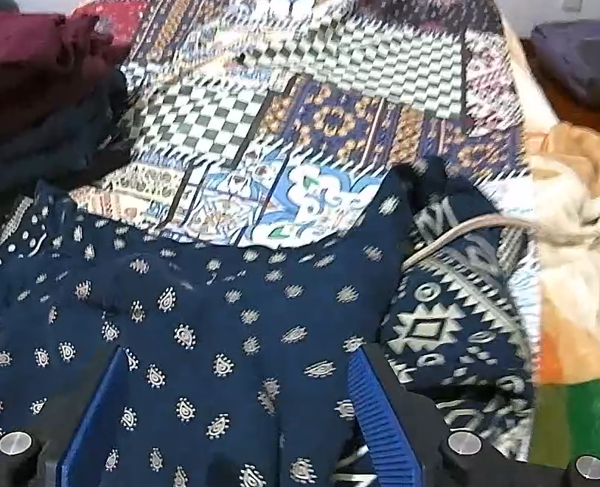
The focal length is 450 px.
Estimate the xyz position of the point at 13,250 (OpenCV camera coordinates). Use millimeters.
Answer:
(-270, 7, 372)

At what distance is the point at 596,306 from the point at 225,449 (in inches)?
9.43

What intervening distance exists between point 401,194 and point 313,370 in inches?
5.19

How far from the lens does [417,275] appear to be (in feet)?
0.805

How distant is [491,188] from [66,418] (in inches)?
13.32

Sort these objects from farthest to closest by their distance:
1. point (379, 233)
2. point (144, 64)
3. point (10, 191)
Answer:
point (144, 64) → point (10, 191) → point (379, 233)

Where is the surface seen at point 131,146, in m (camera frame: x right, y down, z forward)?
(-0.184, -0.108, 0.471)

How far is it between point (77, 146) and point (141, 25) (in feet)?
1.121

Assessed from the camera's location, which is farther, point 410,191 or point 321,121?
point 321,121

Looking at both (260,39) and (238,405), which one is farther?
(260,39)

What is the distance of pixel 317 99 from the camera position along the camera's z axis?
470 mm

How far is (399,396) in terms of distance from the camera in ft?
0.305

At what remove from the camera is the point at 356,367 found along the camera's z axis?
11.3 centimetres

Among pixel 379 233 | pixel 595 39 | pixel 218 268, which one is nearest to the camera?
pixel 379 233

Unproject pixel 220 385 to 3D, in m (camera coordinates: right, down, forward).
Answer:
(-0.034, 0.063, 0.191)

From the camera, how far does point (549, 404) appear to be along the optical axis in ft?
0.635

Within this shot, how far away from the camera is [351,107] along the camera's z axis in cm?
47.1

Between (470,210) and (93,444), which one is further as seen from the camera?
(470,210)

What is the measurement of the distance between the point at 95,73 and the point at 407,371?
38.7 centimetres

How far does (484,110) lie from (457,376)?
0.399 m

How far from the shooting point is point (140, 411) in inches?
7.31

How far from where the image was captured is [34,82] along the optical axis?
1.155ft

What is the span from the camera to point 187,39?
2.053ft
